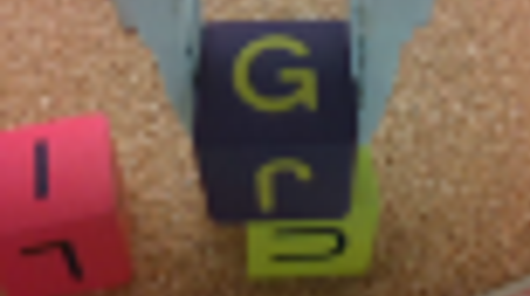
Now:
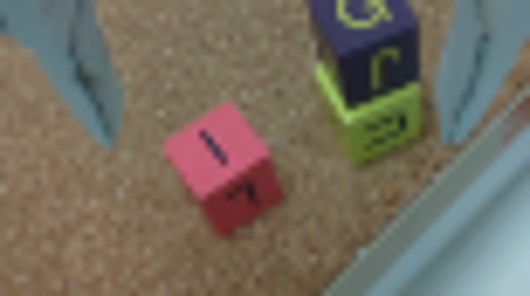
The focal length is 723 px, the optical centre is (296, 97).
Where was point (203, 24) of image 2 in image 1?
hidden
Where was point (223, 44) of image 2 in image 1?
hidden
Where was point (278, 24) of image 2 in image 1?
hidden
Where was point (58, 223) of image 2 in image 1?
out of view
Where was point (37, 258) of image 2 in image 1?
out of view
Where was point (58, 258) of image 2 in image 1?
out of view
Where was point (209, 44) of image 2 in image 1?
hidden
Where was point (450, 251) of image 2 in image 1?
out of view
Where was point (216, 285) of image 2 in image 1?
out of view
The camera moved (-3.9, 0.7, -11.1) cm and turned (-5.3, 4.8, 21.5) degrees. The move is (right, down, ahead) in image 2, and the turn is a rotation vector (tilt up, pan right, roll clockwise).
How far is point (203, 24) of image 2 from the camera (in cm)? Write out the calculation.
Same point in image 1: hidden, so can't triangulate
Depth by eye ≈ 38.7 cm
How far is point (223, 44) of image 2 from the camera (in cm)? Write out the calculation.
Same point in image 1: hidden, so can't triangulate
Depth by eye ≈ 37.6 cm
